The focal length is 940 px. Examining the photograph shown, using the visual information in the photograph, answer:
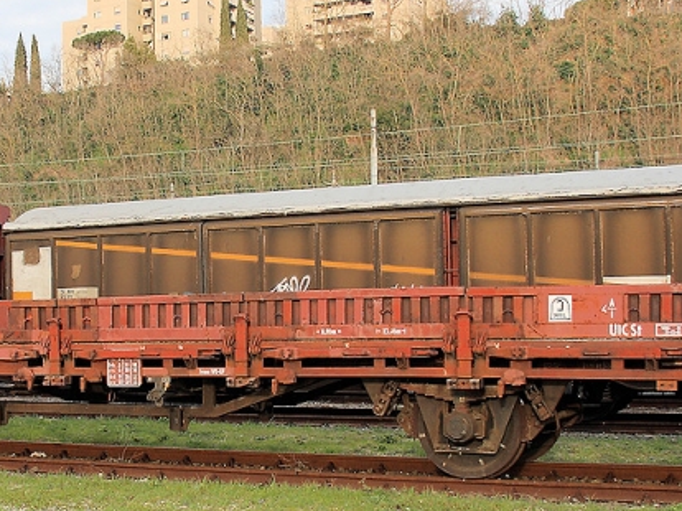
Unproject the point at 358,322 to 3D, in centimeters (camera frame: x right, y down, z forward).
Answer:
(18, 72, 1024)

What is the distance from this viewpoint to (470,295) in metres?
10.1

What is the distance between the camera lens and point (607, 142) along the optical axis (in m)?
36.6

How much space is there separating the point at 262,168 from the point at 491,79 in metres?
11.7

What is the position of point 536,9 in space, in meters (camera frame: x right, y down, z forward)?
(9.67, -12.34, 49.72)

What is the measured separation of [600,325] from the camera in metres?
9.71

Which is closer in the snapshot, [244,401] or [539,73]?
[244,401]

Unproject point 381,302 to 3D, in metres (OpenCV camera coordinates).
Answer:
(0.42, 0.51, 10.24)

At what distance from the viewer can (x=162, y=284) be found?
16.7 metres

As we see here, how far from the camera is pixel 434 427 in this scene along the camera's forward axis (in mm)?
10537

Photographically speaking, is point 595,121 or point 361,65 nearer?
point 595,121

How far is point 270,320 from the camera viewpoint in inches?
413

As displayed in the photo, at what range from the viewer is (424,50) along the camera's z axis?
46.2 m

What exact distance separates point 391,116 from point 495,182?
1072 inches

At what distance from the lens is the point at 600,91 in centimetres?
4127

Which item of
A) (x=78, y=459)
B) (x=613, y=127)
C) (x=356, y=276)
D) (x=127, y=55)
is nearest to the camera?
(x=78, y=459)

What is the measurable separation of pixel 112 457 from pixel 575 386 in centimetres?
593

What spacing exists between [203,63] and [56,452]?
137 ft

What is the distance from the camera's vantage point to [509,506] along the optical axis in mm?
9221

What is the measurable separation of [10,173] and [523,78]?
80.2 ft

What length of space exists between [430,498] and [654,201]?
294 inches

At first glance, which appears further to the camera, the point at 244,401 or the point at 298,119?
the point at 298,119

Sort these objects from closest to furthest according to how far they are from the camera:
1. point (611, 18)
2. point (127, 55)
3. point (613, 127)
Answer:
point (613, 127)
point (611, 18)
point (127, 55)
